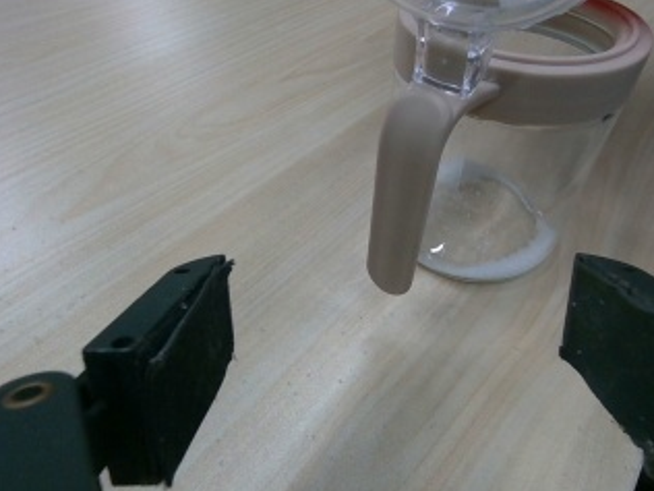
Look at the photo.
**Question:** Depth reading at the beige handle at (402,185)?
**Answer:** 4.7 inches

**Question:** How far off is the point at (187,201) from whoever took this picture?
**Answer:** 8.7 inches

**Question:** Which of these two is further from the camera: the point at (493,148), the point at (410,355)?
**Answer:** the point at (410,355)

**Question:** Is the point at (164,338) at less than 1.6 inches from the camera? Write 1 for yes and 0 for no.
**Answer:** 0

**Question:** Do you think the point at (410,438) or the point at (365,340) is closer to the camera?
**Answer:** the point at (410,438)

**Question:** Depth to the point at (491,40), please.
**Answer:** 4.3 inches

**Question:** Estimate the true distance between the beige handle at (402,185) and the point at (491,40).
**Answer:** 1.7 inches

